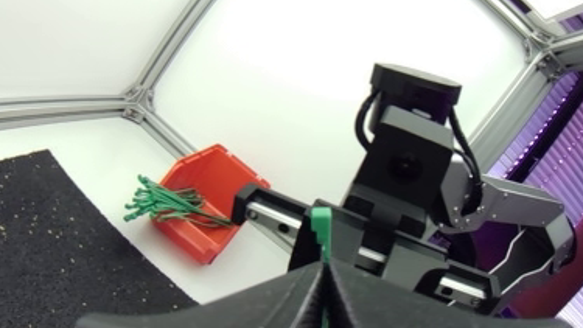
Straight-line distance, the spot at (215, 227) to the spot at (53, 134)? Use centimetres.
Close to 36.9 cm.

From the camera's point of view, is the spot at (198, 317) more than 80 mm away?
No.

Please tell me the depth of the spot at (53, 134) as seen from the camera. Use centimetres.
Its depth is about 55.0 cm.

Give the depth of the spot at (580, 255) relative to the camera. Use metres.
Its depth is about 1.637 m.

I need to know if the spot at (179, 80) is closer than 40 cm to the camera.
No.

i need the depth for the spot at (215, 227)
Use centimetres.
The depth is 67.7 cm.

